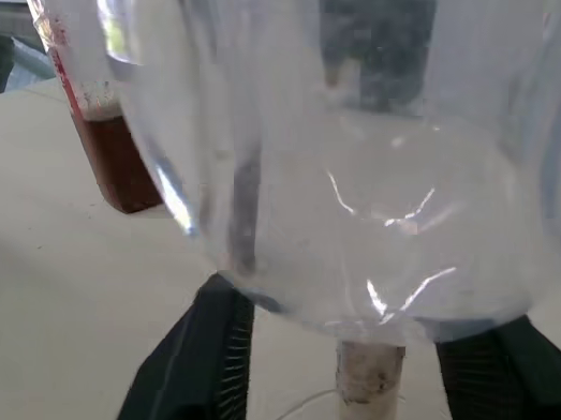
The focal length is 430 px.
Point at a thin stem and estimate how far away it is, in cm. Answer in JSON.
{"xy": [369, 405], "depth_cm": 9.5}
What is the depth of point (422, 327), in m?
0.072
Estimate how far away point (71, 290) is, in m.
0.208
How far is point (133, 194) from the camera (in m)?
0.258
